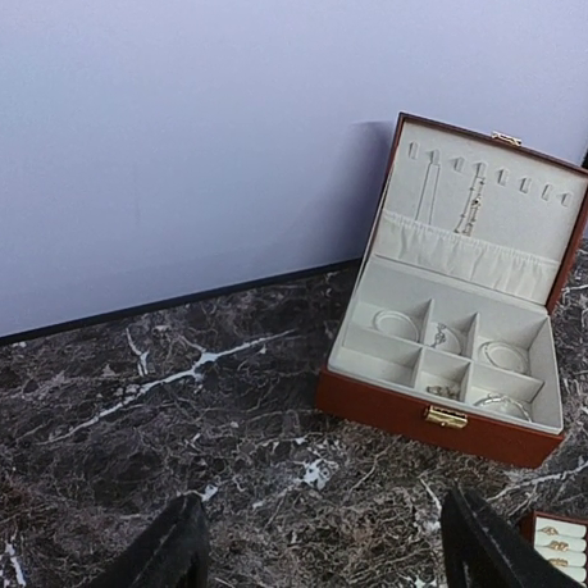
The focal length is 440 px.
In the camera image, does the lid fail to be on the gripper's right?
no
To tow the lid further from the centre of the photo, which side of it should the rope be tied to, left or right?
right
